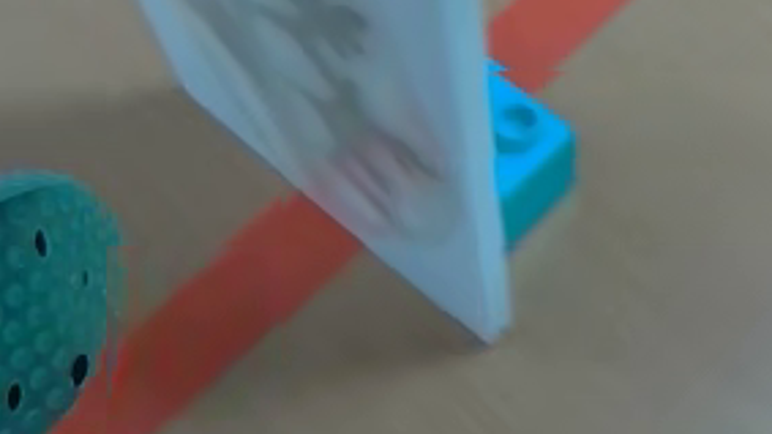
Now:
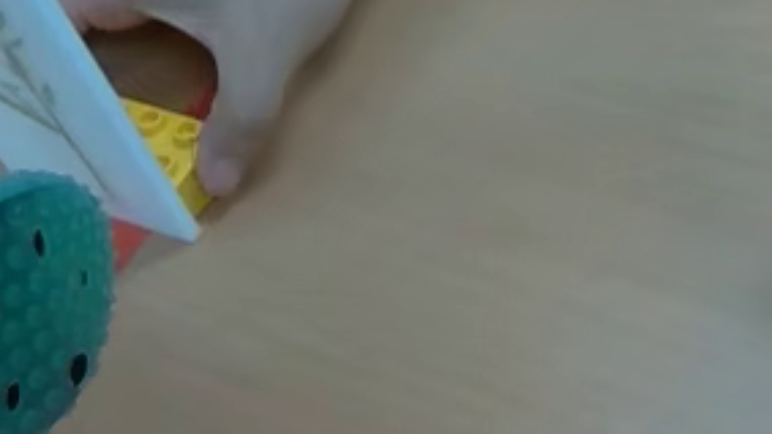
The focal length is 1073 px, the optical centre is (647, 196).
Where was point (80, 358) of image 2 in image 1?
on the gripper
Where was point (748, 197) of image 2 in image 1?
out of view
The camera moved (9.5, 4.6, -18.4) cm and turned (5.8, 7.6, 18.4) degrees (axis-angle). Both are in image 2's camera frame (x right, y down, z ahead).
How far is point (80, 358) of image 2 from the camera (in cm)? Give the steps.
In image 1: it moves with the camera, so can't triangulate
Depth by eye ≈ 10.7 cm
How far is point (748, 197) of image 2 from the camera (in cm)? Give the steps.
In image 1: out of view, so can't triangulate
Depth by eye ≈ 37.4 cm
